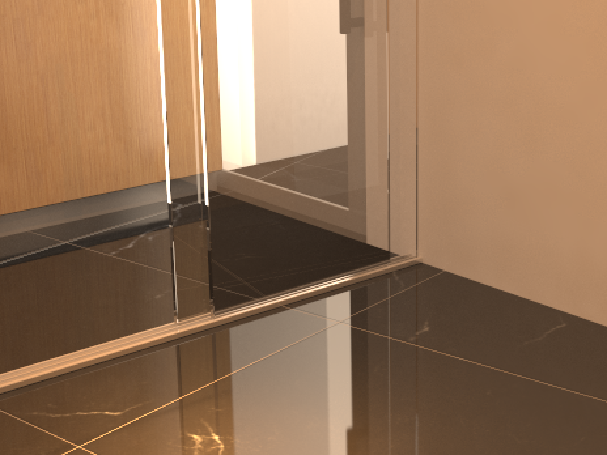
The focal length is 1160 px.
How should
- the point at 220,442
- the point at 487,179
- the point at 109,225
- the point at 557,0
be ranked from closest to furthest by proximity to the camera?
the point at 220,442 < the point at 557,0 < the point at 487,179 < the point at 109,225

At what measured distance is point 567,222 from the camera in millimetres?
3532

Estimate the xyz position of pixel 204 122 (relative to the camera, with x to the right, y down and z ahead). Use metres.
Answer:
(-0.29, -0.31, 3.40)

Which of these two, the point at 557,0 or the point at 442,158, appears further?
the point at 442,158

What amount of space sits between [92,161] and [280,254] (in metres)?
1.24

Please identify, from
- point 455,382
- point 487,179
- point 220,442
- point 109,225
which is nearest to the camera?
point 220,442

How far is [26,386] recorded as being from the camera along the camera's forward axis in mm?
3202

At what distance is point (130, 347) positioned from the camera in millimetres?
3393

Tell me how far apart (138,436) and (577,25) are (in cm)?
169

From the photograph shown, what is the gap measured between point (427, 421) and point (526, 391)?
1.05ft

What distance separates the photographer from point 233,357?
11.0 feet

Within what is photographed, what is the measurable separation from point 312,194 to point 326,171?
9cm

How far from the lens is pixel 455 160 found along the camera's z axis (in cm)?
385

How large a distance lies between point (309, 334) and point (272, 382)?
348 mm

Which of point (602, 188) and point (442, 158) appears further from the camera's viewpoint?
point (442, 158)

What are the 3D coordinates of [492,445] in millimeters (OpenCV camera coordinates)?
(455, 523, 2814)

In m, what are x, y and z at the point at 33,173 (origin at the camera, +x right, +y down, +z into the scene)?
(-1.04, -0.21, 4.46)

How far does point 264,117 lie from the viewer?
11.6ft

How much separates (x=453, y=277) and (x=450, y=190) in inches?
11.7

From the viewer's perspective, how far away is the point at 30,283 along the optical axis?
157 inches

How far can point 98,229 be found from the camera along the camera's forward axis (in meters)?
4.56

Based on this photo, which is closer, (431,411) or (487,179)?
(431,411)

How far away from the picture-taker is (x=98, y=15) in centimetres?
448
